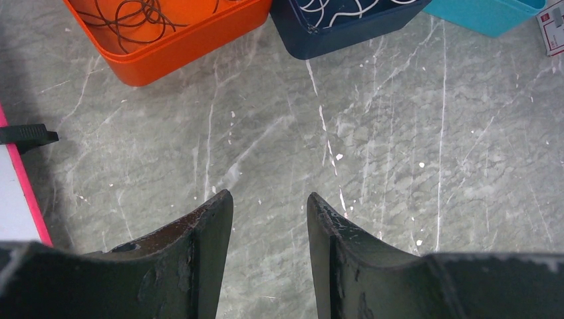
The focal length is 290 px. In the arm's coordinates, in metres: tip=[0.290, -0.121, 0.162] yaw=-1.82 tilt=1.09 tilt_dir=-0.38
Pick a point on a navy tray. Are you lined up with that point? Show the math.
Navy tray: pixel (310, 41)
Where the gripper would land, going straight down: (239, 205)
Offset right in the picture ≈ 0.063 m
Offset up in the picture ≈ 0.171 m
Picture right, in the arm's axes = (cos(yaw), sin(yaw)) = (cos(-1.82), sin(-1.82)) = (-0.247, -0.969)
Picture up, in the arm's axes = (-sin(yaw), cos(yaw)) = (0.969, -0.247)
Move = offset right × picture right + offset up × picture up = 0.063 × (-0.247, -0.969) + 0.171 × (0.969, -0.247) = (0.150, -0.103) m
New position = tip + move = (0.290, -0.121) + (0.150, -0.103) = (0.440, -0.224) m
Distance to move = √(0.150² + (-0.103)²) = 0.182 m
Lined up (within 0.02 m)? 0.182 ≥ 0.02, so no
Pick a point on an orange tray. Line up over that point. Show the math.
Orange tray: pixel (140, 66)
Where the gripper would land, going straight down: (239, 205)
Offset right in the picture ≈ -0.098 m
Offset up in the picture ≈ 0.120 m
Picture right, in the arm's axes = (cos(yaw), sin(yaw)) = (cos(-1.82), sin(-1.82)) = (-0.247, -0.969)
Picture up, in the arm's axes = (-sin(yaw), cos(yaw)) = (0.969, -0.247)
Move = offset right × picture right + offset up × picture up = -0.098 × (-0.247, -0.969) + 0.120 × (0.969, -0.247) = (0.140, 0.065) m
New position = tip + move = (0.290, -0.121) + (0.140, 0.065) = (0.430, -0.056) m
Distance to move = √(0.140² + 0.065²) = 0.154 m
Already lined up (within 0.02 m)? 0.154 ≥ 0.02, so no
